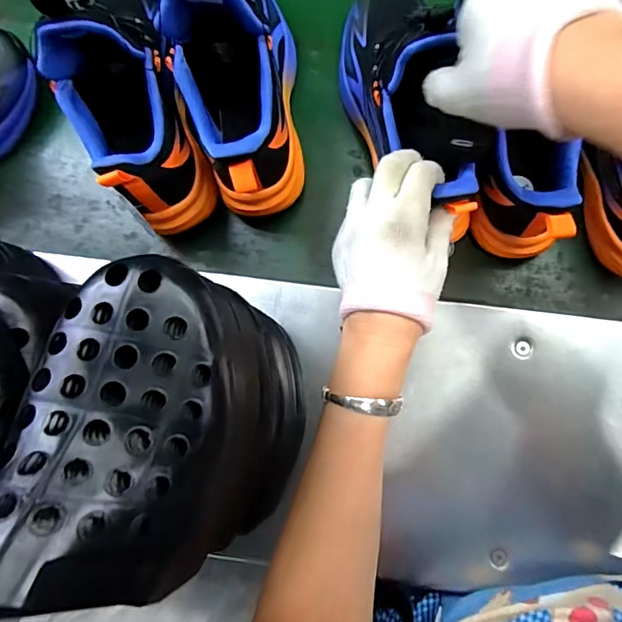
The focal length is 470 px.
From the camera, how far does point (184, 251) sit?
1.560 ft

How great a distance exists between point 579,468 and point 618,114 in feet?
0.978

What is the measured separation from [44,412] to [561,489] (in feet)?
1.222

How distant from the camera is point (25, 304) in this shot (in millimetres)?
269

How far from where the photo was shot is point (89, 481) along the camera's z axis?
0.656 ft

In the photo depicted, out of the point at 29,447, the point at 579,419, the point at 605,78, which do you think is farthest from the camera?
the point at 579,419

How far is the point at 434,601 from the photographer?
1.254ft

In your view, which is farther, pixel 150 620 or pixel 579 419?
pixel 150 620

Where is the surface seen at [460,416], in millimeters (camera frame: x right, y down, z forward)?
(133, 93, 394)

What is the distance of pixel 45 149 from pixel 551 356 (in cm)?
52.9

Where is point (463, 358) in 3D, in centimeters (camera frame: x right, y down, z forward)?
(13.6, 4.3, 39.7)

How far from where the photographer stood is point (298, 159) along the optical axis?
17.01 inches

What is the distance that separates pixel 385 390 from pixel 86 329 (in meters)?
0.175

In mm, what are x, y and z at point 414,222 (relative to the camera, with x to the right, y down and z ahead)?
(70, -57, 299)

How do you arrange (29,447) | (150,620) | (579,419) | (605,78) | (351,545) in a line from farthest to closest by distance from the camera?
(150,620)
(579,419)
(351,545)
(29,447)
(605,78)

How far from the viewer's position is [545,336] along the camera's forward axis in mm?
382

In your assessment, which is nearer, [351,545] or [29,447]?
[29,447]

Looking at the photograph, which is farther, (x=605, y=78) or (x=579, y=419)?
(x=579, y=419)

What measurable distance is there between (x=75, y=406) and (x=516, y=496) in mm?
341

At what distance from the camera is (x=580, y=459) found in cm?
36.3

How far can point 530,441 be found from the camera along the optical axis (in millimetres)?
378

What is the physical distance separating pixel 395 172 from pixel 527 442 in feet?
0.827

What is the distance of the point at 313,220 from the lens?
447mm
